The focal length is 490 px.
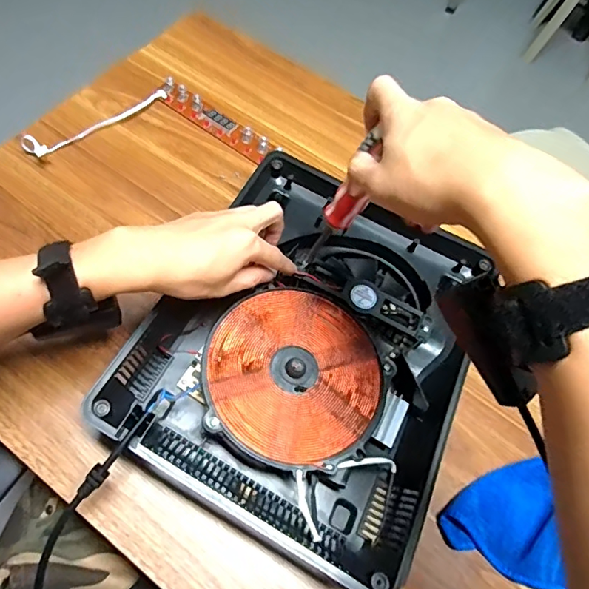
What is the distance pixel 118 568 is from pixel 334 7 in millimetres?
2472

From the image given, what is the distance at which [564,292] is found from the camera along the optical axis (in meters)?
0.223

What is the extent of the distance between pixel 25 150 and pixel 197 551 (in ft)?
1.504

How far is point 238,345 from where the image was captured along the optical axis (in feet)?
1.436

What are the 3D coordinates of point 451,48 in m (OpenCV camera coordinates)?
(0.674, -1.067, 2.123)

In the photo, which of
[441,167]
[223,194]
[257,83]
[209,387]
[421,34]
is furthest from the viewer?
[421,34]

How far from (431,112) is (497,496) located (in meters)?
0.349

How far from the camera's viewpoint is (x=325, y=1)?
2.319 metres

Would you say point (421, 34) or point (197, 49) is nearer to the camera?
point (197, 49)

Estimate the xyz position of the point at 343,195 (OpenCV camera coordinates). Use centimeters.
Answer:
(3.8, -7.9, 39.1)

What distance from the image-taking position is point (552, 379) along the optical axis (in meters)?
0.231

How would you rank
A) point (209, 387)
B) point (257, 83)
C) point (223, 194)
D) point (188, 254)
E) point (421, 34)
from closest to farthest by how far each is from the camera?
point (188, 254) < point (209, 387) < point (223, 194) < point (257, 83) < point (421, 34)

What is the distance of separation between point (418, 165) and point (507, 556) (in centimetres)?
34.9

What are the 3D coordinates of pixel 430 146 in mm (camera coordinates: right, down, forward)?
(74, -82, 276)

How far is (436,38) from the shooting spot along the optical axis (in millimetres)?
2143

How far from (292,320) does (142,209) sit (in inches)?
9.15

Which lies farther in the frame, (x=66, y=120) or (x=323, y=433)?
(x=66, y=120)

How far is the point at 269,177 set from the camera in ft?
1.794

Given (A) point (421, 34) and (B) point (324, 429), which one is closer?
(B) point (324, 429)

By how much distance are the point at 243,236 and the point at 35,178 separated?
303 millimetres

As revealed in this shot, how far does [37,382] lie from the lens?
1.453ft

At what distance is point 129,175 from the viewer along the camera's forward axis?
56.1 cm

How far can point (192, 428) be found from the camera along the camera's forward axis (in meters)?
0.432
